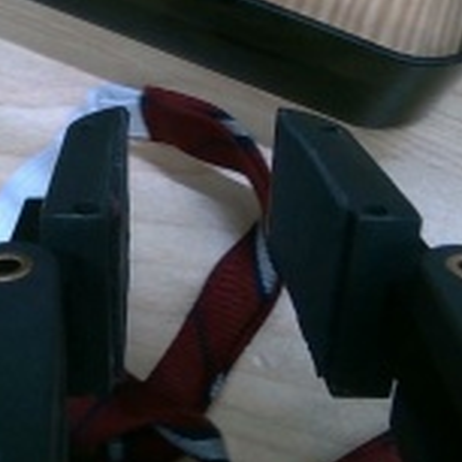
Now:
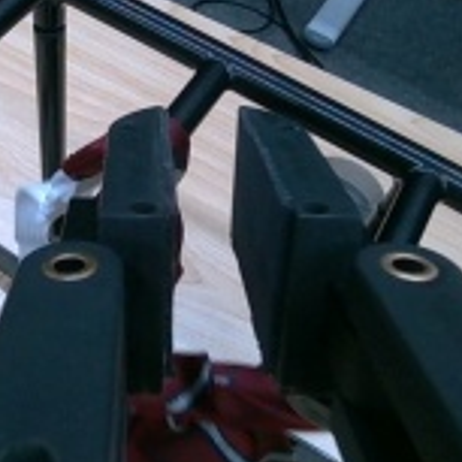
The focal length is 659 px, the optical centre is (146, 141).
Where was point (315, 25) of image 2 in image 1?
out of view
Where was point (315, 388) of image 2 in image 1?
on the gripper
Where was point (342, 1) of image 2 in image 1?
out of view
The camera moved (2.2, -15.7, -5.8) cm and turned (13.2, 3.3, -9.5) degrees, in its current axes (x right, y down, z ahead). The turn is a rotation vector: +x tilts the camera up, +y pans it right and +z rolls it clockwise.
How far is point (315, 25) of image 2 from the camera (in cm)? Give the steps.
Match in image 1: out of view, so can't triangulate
Depth ≈ 139.5 cm
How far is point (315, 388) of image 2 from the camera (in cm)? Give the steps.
Match in image 1: it moves with the camera, so can't triangulate
Depth ≈ 8.1 cm
